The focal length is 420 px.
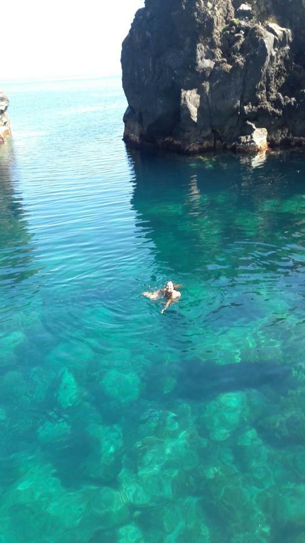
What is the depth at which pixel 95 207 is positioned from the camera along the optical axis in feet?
115

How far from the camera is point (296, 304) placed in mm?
18812

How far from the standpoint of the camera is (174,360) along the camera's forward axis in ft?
52.8

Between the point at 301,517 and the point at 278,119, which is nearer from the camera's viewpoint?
the point at 301,517

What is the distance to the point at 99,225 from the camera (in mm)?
30781

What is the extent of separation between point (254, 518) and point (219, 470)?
1.52 metres

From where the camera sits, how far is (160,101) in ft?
159

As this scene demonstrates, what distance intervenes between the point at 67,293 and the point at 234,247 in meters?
10.3

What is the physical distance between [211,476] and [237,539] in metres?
1.71

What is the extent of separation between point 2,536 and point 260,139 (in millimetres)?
45096

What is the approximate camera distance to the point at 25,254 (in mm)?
26500

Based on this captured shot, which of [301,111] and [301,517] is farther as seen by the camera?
[301,111]

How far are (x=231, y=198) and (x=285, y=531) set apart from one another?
27554mm

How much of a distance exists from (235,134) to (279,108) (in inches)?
205

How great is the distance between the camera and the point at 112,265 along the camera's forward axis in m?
24.0

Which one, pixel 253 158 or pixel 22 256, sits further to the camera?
pixel 253 158

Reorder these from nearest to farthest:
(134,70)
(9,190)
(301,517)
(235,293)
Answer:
1. (301,517)
2. (235,293)
3. (9,190)
4. (134,70)

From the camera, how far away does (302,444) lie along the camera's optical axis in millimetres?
12297

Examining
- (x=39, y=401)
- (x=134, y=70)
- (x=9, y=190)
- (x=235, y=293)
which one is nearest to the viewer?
(x=39, y=401)

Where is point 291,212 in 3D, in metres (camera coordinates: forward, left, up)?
(30.17, -9.91, 4.23)

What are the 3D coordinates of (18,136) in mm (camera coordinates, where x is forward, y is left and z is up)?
(73250, 23112, 23425)

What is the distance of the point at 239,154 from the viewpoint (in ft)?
155

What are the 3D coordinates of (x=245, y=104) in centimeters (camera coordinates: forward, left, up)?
(4497, -983, 1778)
